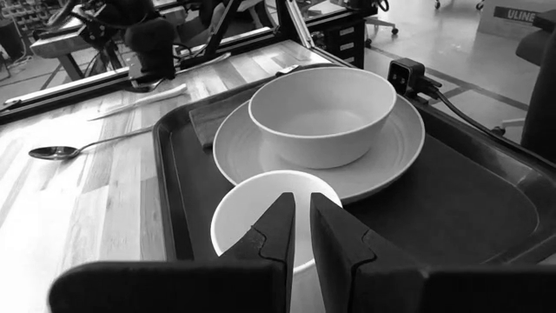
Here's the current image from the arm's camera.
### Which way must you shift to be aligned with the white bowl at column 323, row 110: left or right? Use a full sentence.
Aligning the TCP with the white bowl at column 323, row 110 requires a shift to the right.

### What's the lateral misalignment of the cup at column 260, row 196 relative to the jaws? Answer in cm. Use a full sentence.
Laterally, the cup at column 260, row 196 lies away from the gripper tips by 2.6 cm to the left.

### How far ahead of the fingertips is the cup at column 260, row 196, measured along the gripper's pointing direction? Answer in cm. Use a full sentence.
In the pointing direction, the distance still to close between the jaws and the cup at column 260, row 196 is 10.0 cm.

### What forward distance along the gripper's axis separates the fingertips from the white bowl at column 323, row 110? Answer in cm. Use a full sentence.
Counting only the direction the gripper points, the white bowl at column 323, row 110 is ahead of the jaw tips by 32.0 cm.

